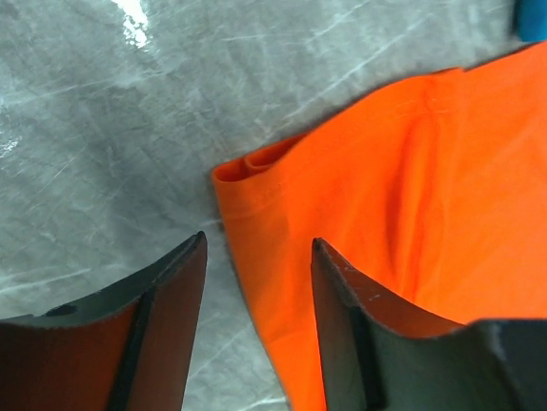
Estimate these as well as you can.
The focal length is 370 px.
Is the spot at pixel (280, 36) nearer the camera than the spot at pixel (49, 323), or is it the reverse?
The spot at pixel (49, 323)
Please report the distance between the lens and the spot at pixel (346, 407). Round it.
Roughly 0.08 m
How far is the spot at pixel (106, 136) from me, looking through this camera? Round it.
Roughly 0.13 m
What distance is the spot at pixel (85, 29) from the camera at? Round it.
Roughly 0.12 m
